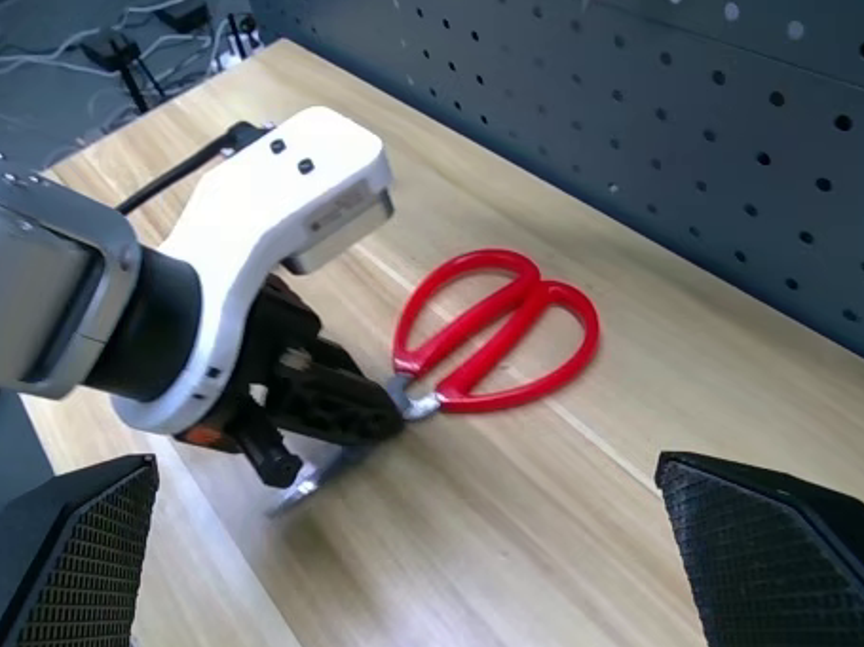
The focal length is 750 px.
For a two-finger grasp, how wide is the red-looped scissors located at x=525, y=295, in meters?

I'd say 0.091m.

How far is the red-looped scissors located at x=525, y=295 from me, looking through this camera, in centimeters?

Looks like 34.7cm.

